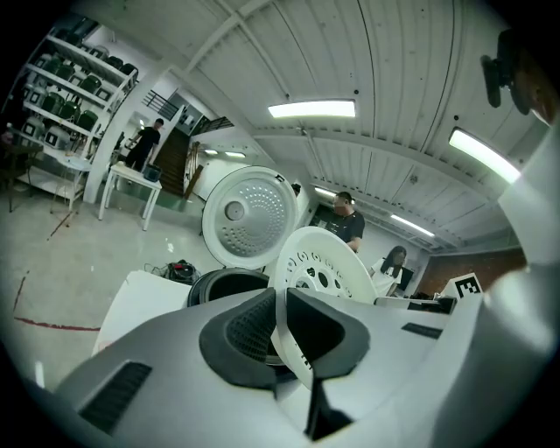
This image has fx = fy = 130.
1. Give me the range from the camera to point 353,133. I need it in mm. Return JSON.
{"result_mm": 1674}
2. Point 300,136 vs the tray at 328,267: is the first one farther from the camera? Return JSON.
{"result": true}
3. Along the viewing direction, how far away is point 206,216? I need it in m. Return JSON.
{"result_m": 0.243}
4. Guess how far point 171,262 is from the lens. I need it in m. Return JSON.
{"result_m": 1.411}
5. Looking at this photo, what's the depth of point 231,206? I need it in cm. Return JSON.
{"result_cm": 27.6}
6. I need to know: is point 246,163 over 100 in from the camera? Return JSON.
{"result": true}
